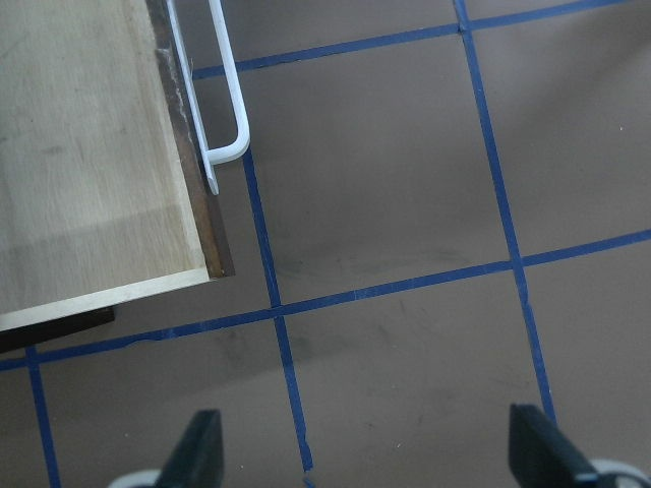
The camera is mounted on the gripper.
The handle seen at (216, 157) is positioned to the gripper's left.
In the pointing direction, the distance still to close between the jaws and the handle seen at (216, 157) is 0.16 m.
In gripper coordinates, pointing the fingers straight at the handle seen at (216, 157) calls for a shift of 0.09 m to the left and 0.10 m up.
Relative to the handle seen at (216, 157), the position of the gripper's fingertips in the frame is lower.
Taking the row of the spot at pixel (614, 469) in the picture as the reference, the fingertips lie above it.
